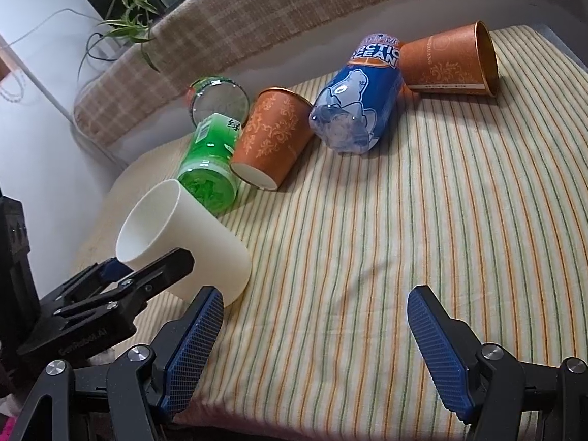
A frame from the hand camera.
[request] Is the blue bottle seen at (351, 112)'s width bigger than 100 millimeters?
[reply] no
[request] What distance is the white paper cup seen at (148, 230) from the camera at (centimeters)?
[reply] 22.9 centimeters
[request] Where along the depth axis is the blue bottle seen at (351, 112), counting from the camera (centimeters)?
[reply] 24.0 centimeters
